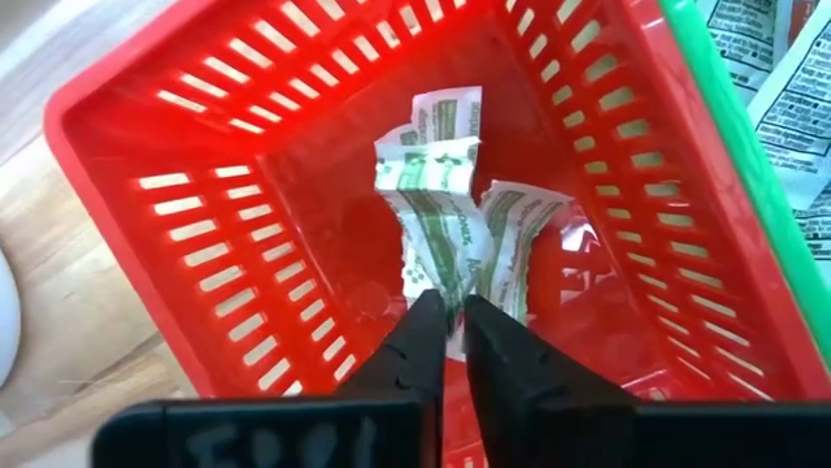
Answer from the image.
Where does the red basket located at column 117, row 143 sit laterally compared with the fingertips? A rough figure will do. 8 cm to the left or so.
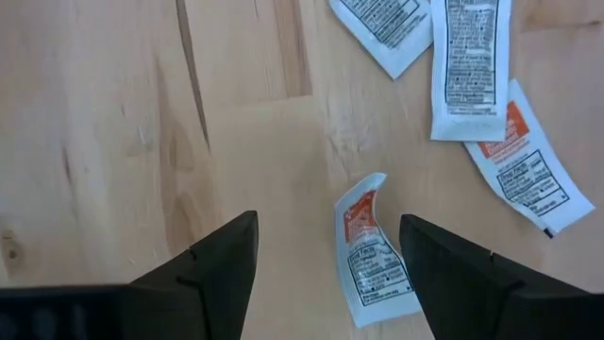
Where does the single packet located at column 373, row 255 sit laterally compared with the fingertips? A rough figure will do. 2 cm to the right or so.
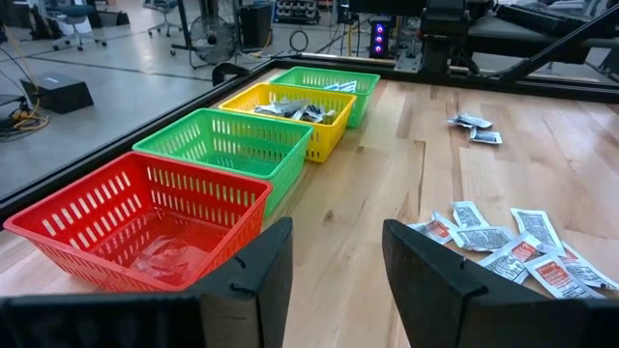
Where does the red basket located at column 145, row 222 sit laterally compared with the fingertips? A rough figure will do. 18 cm to the left or so.
